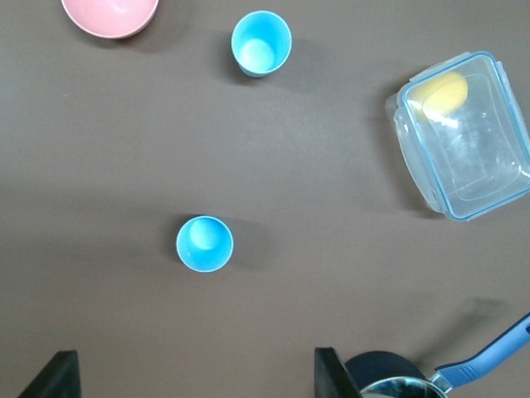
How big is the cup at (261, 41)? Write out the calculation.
Real size ≈ 8.2 cm
Edges: (248, 15), (275, 69)
Size in pixels = √((275 - 248)² + (69 - 15)²) = 60 px
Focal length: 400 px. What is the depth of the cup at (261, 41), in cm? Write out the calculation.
Distance = focal length × real size / size in pixels = 400 × 8.2 / 60 = 54.7 cm
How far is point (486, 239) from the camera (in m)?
0.613
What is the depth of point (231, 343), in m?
0.641
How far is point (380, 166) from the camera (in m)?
0.602
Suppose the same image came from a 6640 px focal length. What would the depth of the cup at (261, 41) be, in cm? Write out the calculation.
Distance = focal length × real size / size in pixels = 6640 × 8.2 / 60 = 907.5 cm
